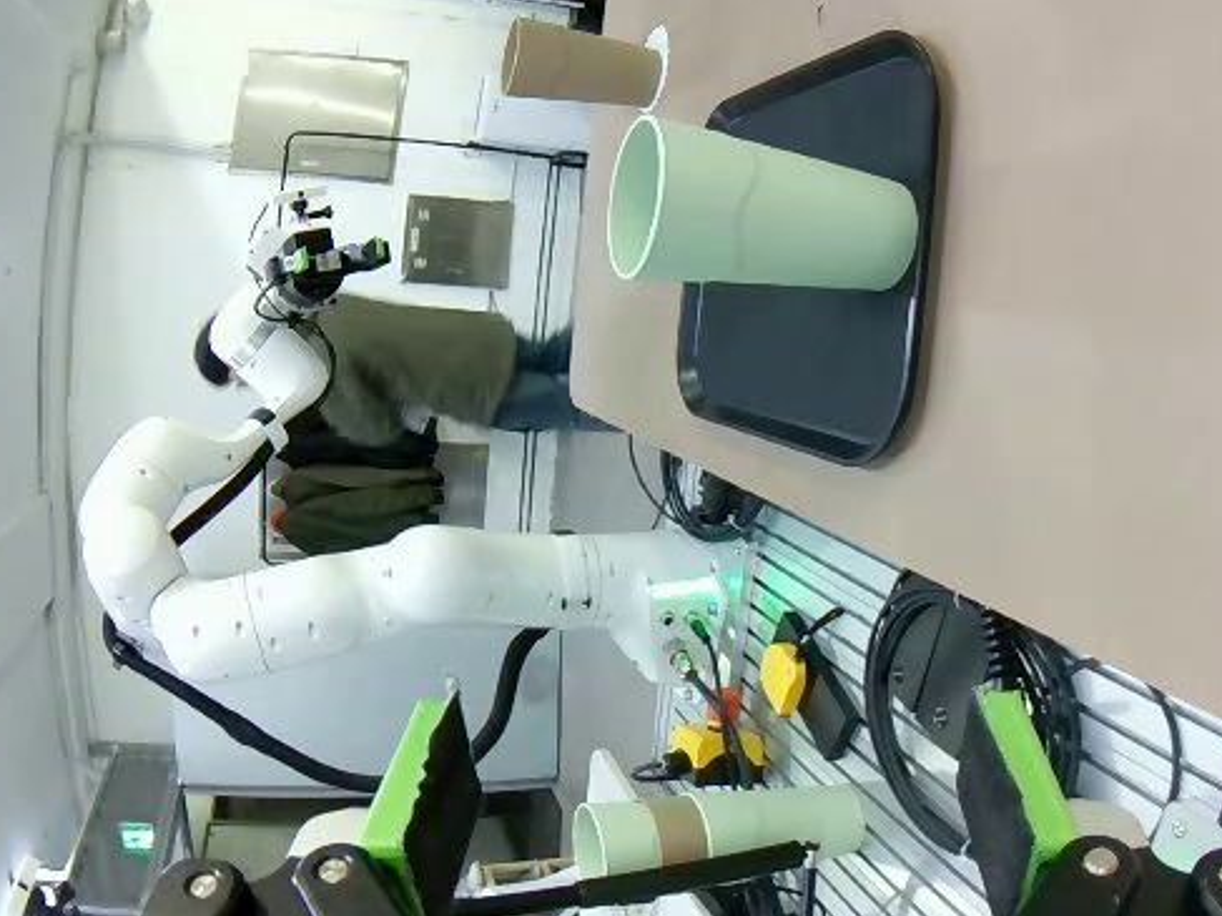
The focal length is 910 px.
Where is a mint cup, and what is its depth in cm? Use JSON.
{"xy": [708, 204], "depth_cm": 43.4}
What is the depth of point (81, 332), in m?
3.609
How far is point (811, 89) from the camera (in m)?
0.605
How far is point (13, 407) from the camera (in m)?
3.031
